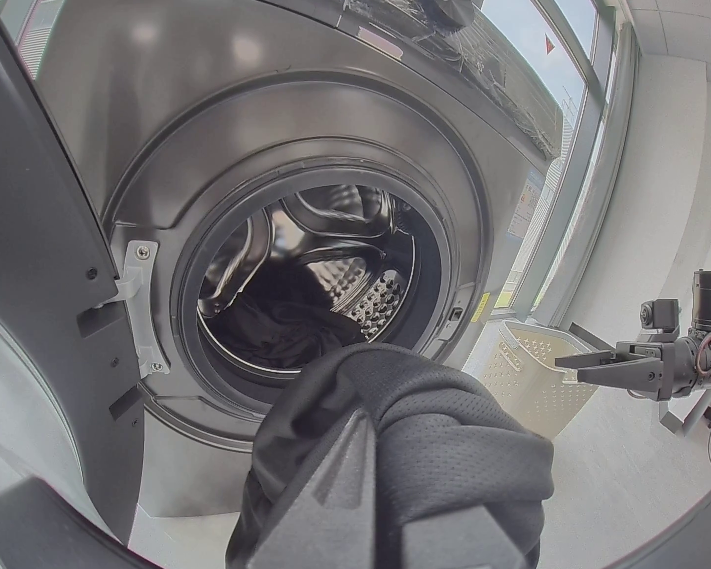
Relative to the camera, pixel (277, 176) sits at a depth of 18 cm.
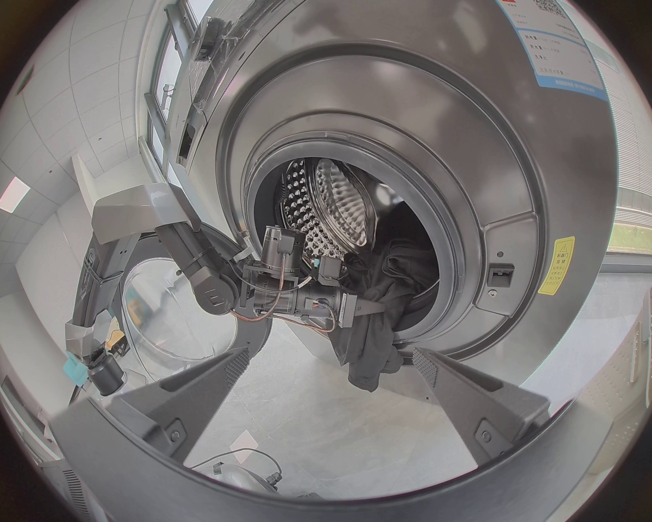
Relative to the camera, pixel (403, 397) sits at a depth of 40 cm.
